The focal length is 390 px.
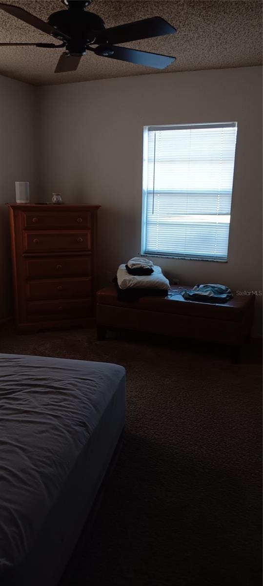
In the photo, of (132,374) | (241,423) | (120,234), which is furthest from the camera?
(120,234)

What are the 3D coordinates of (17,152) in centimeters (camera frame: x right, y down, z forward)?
(-122, -150, 419)

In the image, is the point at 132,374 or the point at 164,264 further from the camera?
the point at 164,264

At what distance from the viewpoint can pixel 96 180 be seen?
4.29m

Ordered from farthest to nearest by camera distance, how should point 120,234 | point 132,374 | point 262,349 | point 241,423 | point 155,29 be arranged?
1. point 120,234
2. point 262,349
3. point 132,374
4. point 241,423
5. point 155,29

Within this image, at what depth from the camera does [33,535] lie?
3.69 feet

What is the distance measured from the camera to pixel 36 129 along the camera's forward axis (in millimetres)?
4430

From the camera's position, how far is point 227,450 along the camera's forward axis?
2.19 metres

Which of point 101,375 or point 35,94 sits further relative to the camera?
point 35,94

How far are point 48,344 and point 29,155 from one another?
7.16 ft

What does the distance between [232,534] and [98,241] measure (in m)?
3.27

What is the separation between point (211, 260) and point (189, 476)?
2.38 meters

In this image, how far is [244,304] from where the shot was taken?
325 cm

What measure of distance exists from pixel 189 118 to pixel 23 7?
1.81m

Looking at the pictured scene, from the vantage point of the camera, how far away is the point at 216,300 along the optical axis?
331 cm

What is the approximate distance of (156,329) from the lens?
349cm

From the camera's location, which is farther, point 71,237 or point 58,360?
point 71,237

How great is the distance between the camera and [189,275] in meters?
4.06

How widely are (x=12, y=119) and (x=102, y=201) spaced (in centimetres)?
123

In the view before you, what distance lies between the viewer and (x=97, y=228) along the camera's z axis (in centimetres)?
406

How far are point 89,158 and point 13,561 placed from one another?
3.90 m

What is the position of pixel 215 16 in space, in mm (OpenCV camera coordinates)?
(519, -1708, 2424)

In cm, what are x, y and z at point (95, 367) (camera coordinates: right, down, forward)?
(-19, 40, 210)
